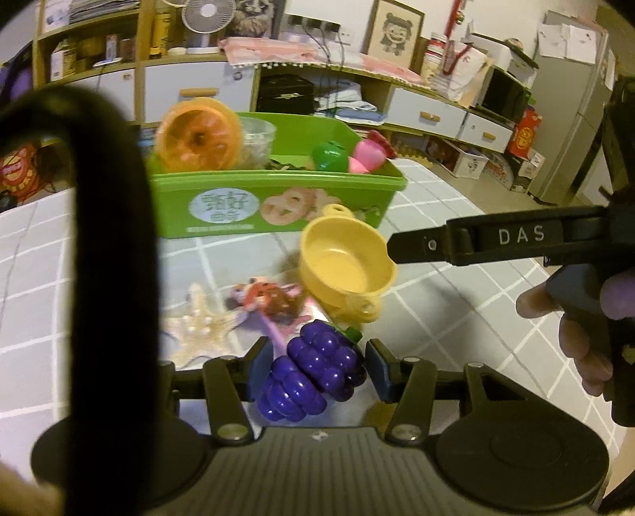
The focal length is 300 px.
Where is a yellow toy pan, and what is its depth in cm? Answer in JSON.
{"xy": [347, 269], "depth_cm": 25.5}
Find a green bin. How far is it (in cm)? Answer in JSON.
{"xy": [228, 201], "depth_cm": 24.0}
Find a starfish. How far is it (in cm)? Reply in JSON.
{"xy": [201, 330], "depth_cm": 18.7}
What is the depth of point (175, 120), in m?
0.215
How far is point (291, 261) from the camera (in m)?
0.258
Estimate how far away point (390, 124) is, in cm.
110.4
